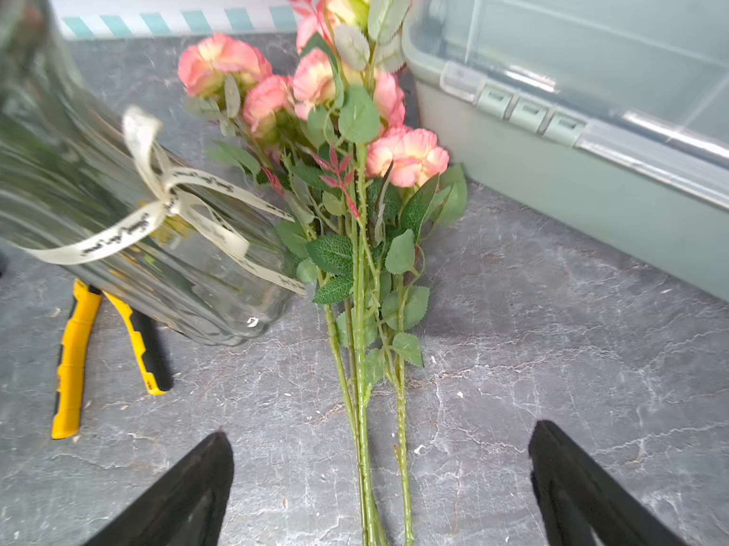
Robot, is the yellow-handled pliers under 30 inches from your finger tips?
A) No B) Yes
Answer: B) Yes
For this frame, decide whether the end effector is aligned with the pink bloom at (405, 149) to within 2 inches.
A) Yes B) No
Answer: B) No
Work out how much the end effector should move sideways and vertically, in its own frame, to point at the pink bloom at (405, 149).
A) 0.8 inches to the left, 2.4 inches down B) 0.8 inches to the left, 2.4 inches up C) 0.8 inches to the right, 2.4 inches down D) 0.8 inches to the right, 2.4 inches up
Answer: D) 0.8 inches to the right, 2.4 inches up
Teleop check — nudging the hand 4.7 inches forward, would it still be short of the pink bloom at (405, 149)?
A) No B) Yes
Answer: B) Yes
